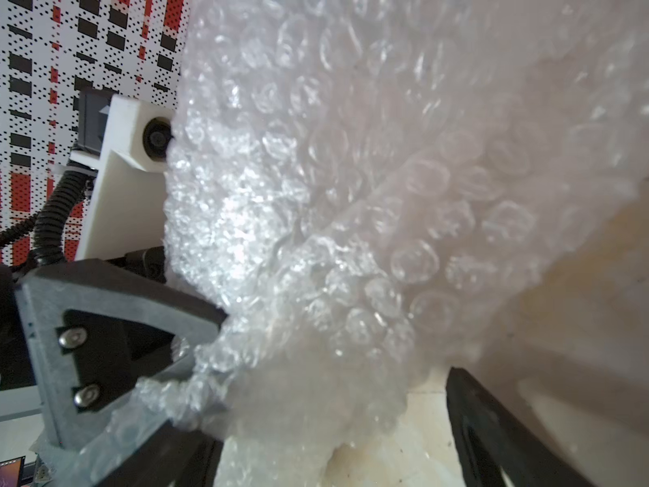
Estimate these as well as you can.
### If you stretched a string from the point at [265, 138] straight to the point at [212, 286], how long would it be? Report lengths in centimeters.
4.8 cm

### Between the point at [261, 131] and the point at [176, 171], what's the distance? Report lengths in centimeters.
3.6 cm

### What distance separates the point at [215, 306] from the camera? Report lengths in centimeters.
9.1 cm

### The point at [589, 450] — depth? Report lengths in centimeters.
7.6 cm

